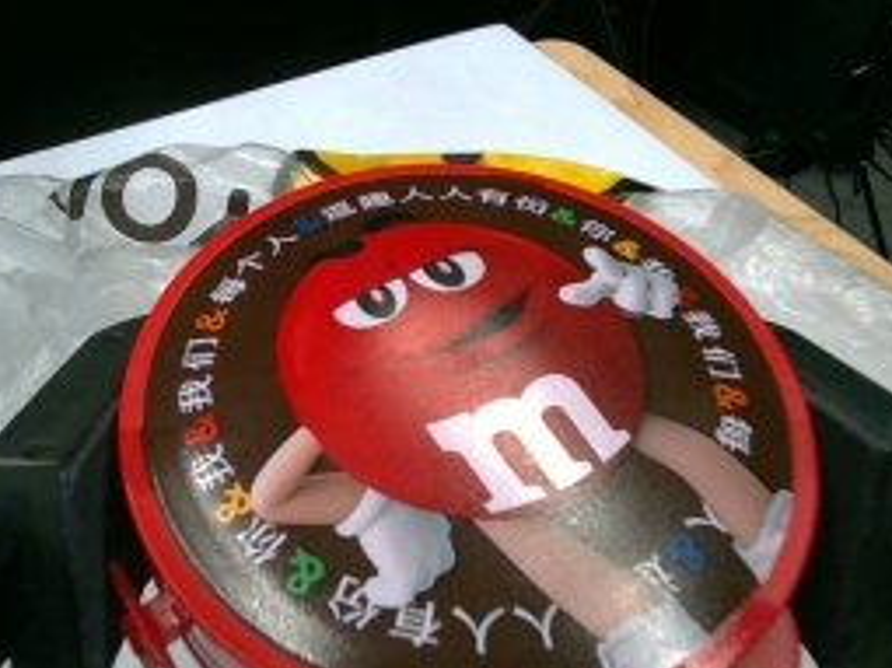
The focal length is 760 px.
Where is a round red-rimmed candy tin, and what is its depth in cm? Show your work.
Position in the image: (466, 442)
Opposite edges: (120, 442), (813, 442)
Size in pixels = 813 - 120 = 693 px
Physical size ≈ 6.0 cm
Distance from the camera = focal length * physical size / size in pixels = 760 * 6.0 / 693 = 6.6 cm
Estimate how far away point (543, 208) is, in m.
0.09
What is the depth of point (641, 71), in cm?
139.8
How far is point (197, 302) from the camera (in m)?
0.08
